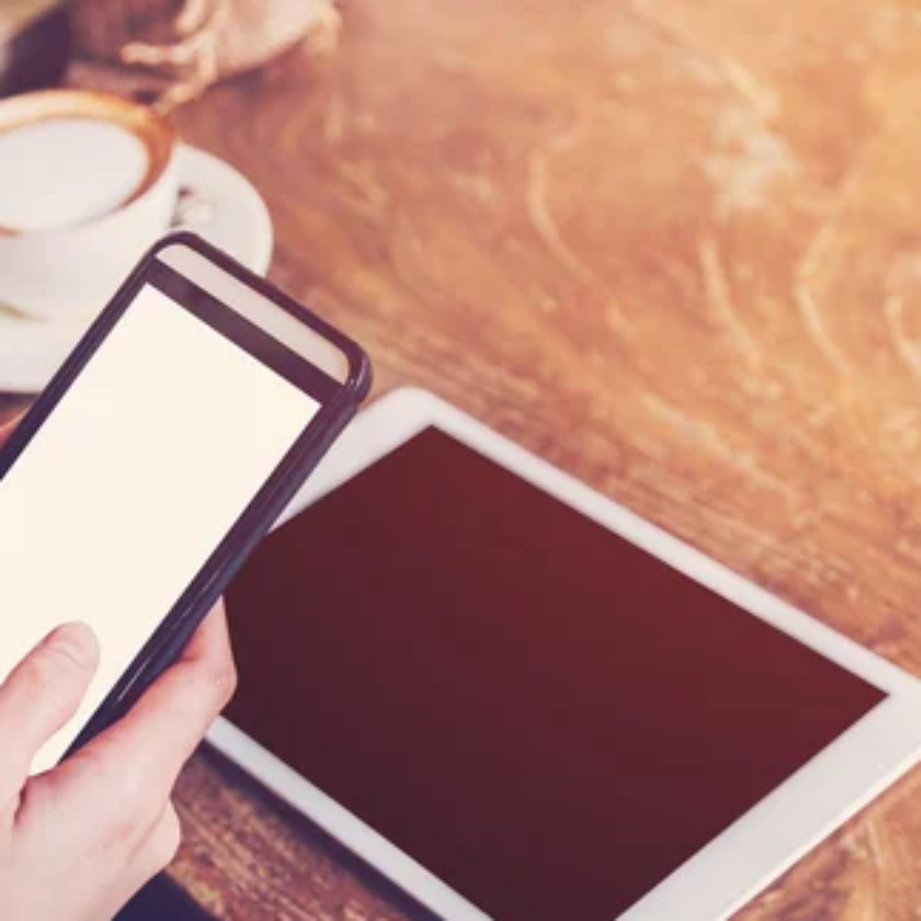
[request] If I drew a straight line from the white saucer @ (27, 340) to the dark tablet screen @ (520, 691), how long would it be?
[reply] Straight-line distance, the white saucer @ (27, 340) to the dark tablet screen @ (520, 691): 21.1 centimeters.
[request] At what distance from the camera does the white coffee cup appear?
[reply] Looking through the camera, the white coffee cup is about 81.2 centimeters away.
